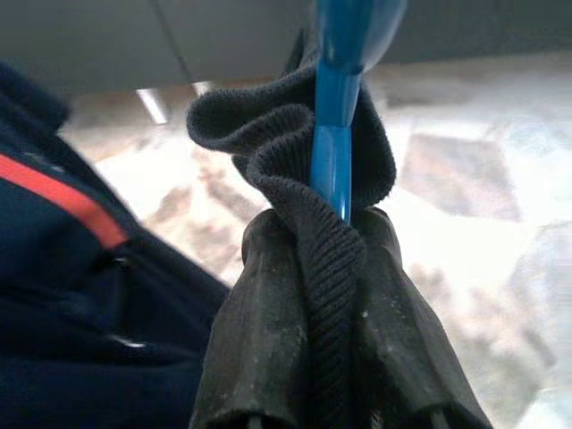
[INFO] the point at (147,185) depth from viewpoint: 105.9 centimetres
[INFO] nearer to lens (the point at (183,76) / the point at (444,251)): the point at (444,251)
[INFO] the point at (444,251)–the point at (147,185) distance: 82.7 centimetres
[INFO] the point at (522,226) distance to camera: 80.5 centimetres
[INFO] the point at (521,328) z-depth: 69.2 centimetres
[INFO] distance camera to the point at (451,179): 90.1 centimetres
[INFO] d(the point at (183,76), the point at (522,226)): 90.6 centimetres
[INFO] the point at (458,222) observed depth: 83.4 centimetres
